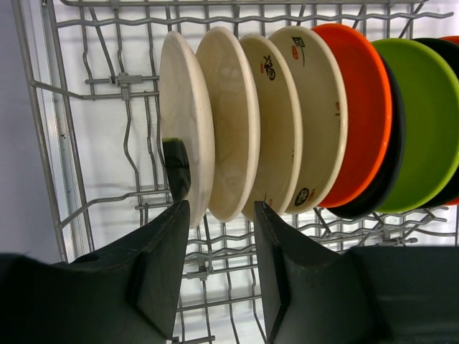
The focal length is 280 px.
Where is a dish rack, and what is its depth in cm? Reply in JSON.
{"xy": [93, 82], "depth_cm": 26.7}
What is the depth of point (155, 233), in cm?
9.8
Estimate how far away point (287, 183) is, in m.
0.176
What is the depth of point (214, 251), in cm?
31.8
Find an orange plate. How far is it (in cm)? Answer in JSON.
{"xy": [366, 78], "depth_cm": 18.6}
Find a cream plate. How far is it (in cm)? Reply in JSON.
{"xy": [311, 61], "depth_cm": 18.8}
